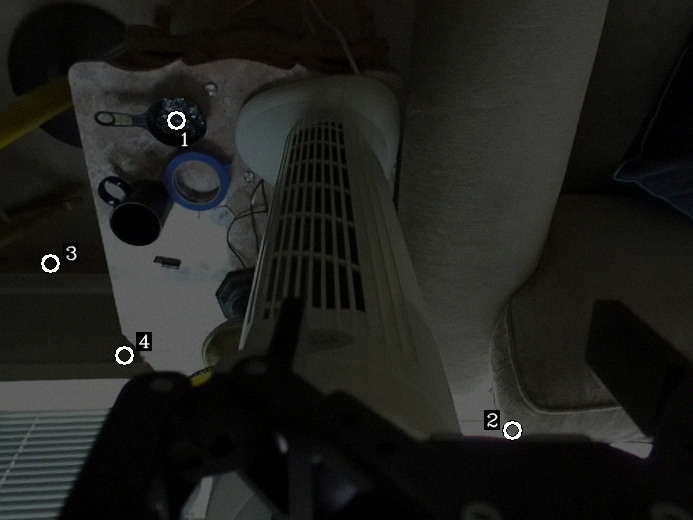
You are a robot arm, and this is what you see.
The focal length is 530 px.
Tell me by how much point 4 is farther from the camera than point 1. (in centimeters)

43.8

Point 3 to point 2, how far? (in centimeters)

136.4

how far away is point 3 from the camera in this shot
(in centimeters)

156.4

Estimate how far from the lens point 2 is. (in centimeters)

87.7

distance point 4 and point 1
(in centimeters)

69.5

